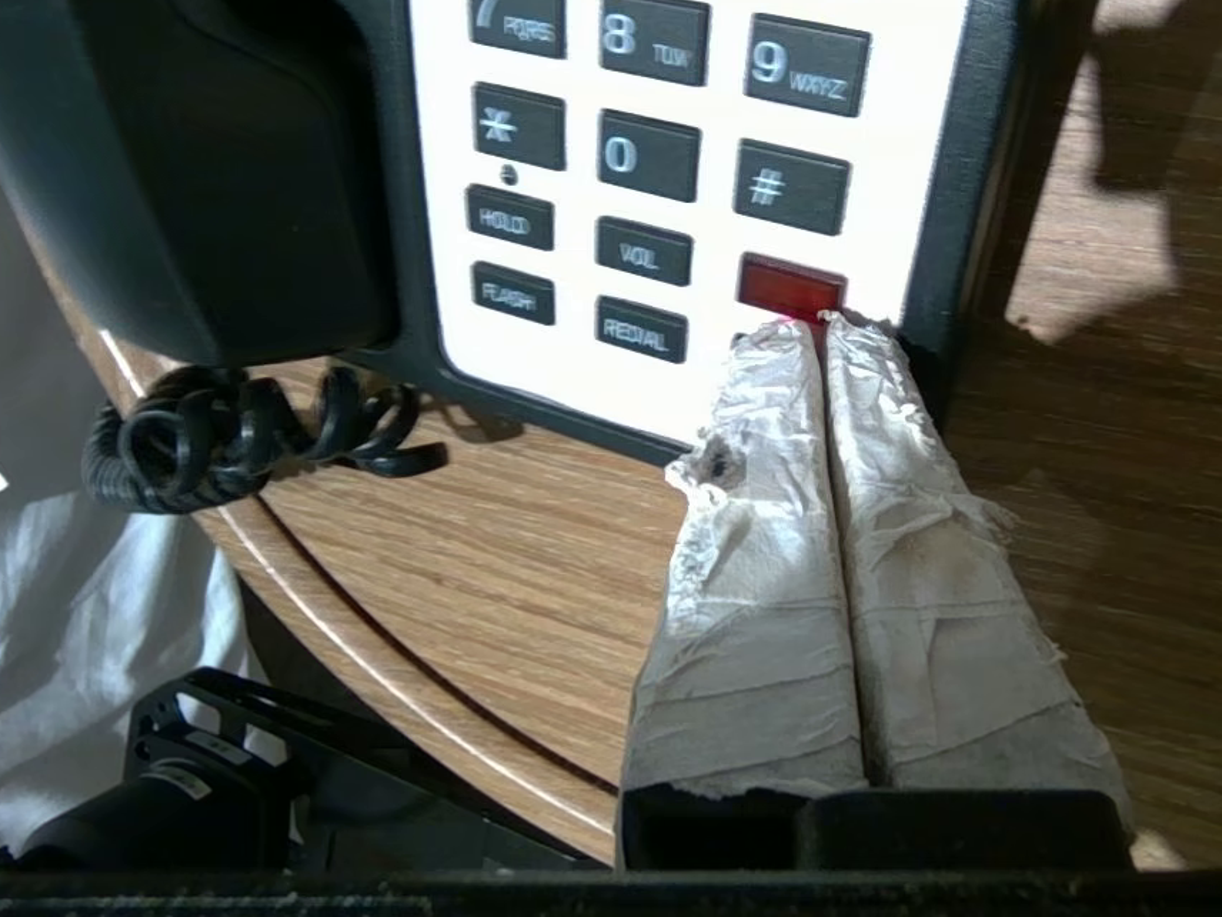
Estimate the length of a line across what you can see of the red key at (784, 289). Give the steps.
Physical size ~ 1.4 cm
Edge pixels: (739, 277), (843, 305)
Size in pixels = sqrt((843 - 739)**2 + (305 - 277)**2) = 108 px
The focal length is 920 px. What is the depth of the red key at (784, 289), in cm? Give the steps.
Depth = focal length * physical size / size in pixels = 920 * 1.4 / 108 = 11.9 cm
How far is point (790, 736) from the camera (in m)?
0.07
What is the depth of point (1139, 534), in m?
0.14
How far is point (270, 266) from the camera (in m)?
0.13
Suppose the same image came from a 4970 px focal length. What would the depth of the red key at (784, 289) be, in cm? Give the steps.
Depth = focal length * physical size / size in pixels = 4970 * 1.4 / 108 = 64.4 cm
